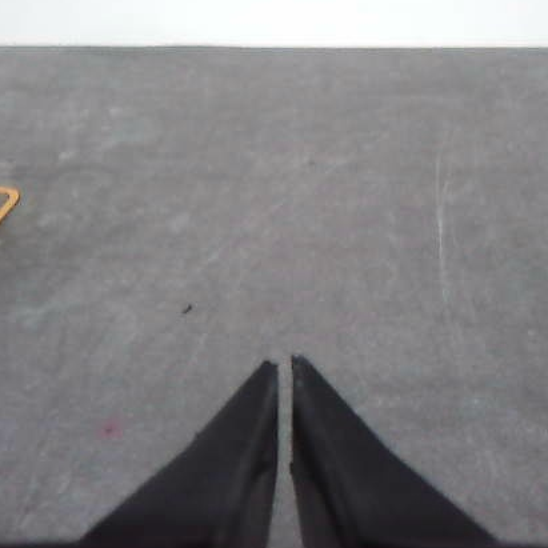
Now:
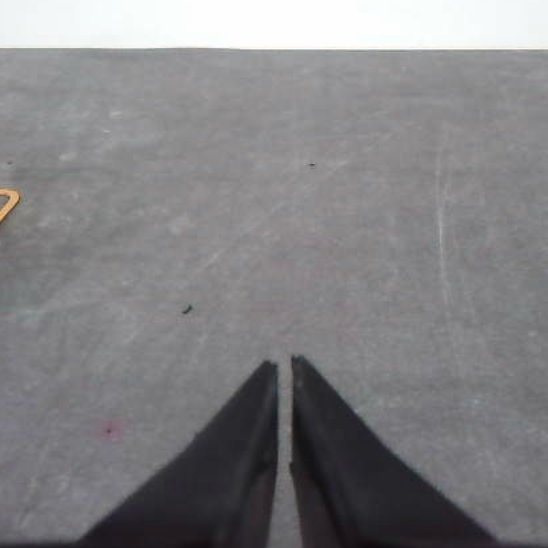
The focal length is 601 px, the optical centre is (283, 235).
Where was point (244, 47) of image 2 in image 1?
[244, 44]
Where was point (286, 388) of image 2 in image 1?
on the gripper
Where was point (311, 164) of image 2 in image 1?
[311, 163]
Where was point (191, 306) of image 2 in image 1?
[191, 305]
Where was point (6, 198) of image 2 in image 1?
[5, 196]
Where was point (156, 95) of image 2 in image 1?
[156, 93]
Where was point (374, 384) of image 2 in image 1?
[373, 384]
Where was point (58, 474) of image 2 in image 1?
[58, 473]
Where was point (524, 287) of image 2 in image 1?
[524, 286]
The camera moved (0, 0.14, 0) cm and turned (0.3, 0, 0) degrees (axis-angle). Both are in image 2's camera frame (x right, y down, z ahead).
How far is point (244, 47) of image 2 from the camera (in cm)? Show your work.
In image 1: (244, 44)
Lens distortion: small
With the camera's turn undone = (244, 44) rotated by (-0.3, 0, 0) degrees = (244, 47)
Disparity in x = 244 - 244 = 0 px, too small to triangulate
Depth by eye: about 68.6 cm
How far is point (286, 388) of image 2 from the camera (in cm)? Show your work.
In image 1: it moves with the camera, so can't triangulate
Depth by eye: about 12.1 cm
